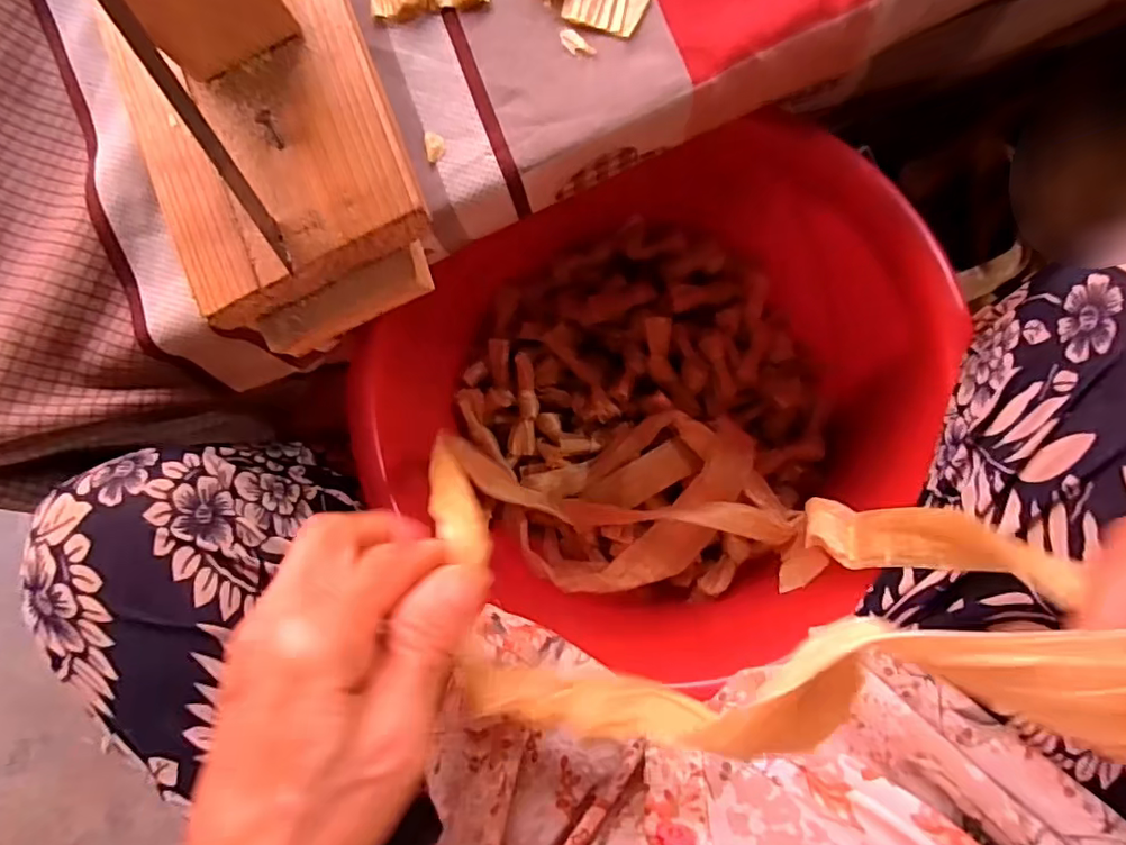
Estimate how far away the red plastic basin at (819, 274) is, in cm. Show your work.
Opposite edges: (366, 502), (923, 222)
Actual span ≈ 39.7 cm
Span in pixels = √((923 − 366)² + (502 − 222)²) = 623 px
Focal length ≈ 640 px
Depth = focal length × actual span ÷ span in pixels = 640 × 39.7 ÷ 623 = 40.8 cm
